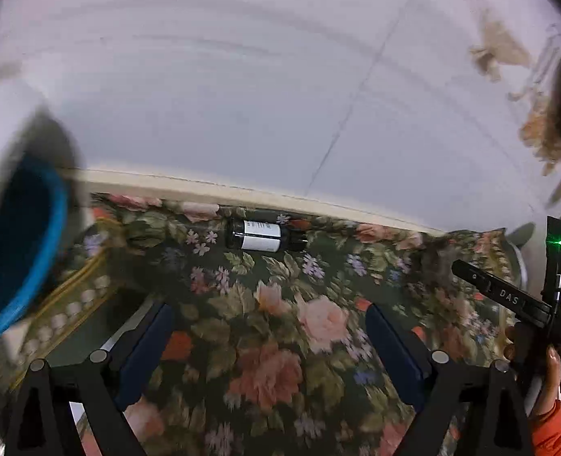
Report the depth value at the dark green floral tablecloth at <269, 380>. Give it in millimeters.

173 mm

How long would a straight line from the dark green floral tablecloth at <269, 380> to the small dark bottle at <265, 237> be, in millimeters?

127 mm

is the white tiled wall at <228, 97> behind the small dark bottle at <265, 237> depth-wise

No

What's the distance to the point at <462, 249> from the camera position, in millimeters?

295 mm

